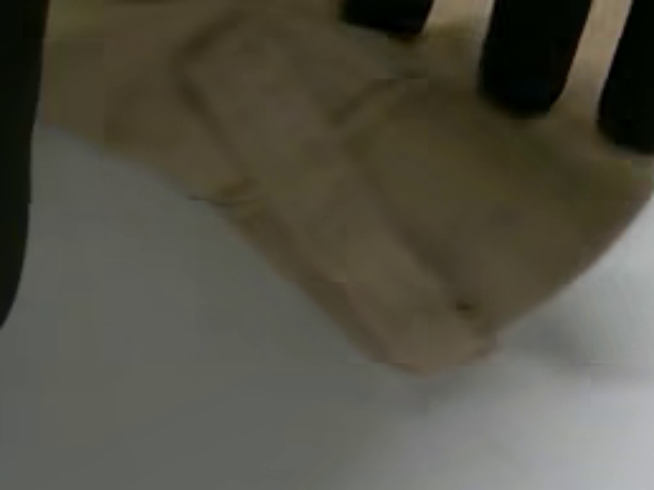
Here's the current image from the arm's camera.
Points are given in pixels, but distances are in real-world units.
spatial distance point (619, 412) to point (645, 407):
9 mm
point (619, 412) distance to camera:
184 mm
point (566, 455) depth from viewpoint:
169 mm
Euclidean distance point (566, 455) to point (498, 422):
16 mm
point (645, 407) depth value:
190 mm
